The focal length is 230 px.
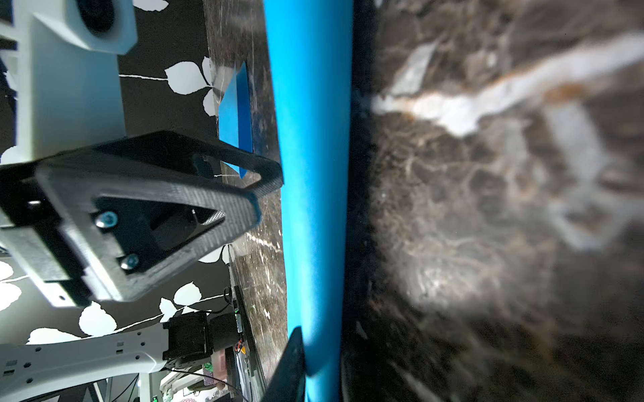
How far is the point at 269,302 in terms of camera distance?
0.24m

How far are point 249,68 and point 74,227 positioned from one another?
174 mm

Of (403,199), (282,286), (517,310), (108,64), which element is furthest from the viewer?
(282,286)

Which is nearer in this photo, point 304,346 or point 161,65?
point 304,346

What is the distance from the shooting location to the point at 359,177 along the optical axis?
0.08 meters

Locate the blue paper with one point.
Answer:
(314,173)

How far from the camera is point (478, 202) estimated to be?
45mm

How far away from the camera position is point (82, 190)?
0.08 metres

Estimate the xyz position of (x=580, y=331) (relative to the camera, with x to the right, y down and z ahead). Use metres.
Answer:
(0.040, 0.018, 0.035)

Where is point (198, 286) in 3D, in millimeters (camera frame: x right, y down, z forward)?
(-385, 242, 726)

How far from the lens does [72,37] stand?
0.299 feet

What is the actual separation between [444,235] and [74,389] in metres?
0.52

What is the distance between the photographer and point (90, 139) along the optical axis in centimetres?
11.2

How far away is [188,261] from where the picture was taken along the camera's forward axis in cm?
11.0

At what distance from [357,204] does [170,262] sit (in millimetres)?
92

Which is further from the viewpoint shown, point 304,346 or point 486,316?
point 304,346

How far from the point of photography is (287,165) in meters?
0.07

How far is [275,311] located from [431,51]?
0.22 metres
